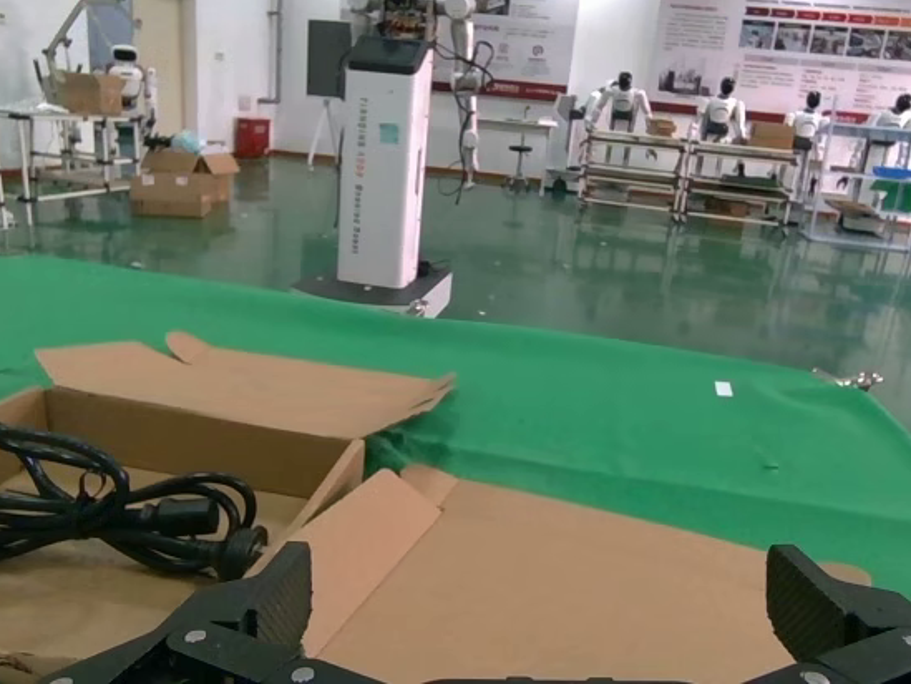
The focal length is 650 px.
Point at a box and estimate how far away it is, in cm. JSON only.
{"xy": [85, 93], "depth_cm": 479.0}
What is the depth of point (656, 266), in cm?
437.6
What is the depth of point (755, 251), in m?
4.99
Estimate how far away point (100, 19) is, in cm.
532.6
